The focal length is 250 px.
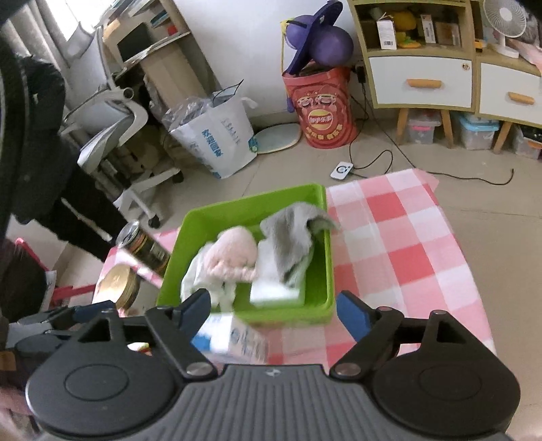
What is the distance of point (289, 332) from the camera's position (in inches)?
12.24

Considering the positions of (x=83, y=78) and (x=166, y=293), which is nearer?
(x=166, y=293)

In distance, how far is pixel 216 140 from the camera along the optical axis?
103.2cm

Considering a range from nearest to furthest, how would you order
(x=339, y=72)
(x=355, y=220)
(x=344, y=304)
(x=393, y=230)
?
(x=344, y=304), (x=393, y=230), (x=355, y=220), (x=339, y=72)

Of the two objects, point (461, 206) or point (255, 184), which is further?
point (255, 184)

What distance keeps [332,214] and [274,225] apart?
4.70 inches

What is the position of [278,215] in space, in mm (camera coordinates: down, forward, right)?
(-27, 336, 8)

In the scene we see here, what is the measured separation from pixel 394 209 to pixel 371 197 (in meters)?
0.048

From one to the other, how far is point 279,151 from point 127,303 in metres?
0.989

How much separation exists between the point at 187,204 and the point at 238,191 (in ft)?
0.920

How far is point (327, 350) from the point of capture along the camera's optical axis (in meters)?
0.280

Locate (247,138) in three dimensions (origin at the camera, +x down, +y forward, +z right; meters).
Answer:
(-0.451, 1.114, -0.118)

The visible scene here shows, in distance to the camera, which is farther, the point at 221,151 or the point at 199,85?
the point at 199,85

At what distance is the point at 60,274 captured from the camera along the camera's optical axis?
4.236 feet

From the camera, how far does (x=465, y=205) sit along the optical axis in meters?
0.628

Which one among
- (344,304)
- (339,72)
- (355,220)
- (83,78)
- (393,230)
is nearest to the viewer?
(344,304)

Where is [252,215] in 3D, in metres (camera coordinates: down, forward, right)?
(-0.035, 0.429, -0.033)

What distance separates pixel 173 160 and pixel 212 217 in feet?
3.664

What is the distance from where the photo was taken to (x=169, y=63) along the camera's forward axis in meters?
0.985

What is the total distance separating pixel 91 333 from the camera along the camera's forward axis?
6.7 centimetres

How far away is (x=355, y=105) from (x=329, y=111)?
205 millimetres

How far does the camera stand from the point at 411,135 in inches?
32.67

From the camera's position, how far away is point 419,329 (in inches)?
3.06
